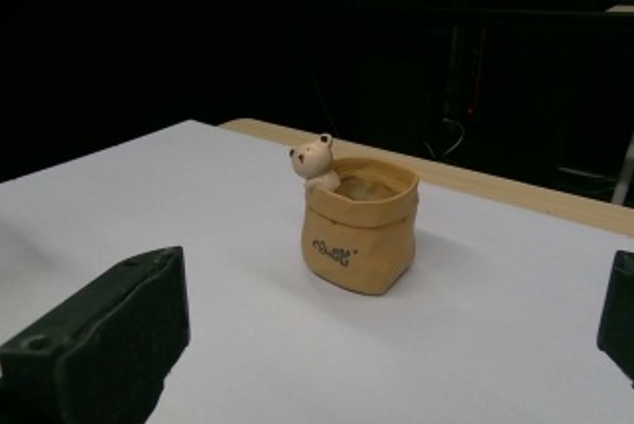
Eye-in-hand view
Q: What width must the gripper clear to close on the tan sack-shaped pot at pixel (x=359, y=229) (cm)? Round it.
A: Approximately 8 cm.
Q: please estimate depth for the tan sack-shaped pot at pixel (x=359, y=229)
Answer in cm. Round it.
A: 28 cm or so.
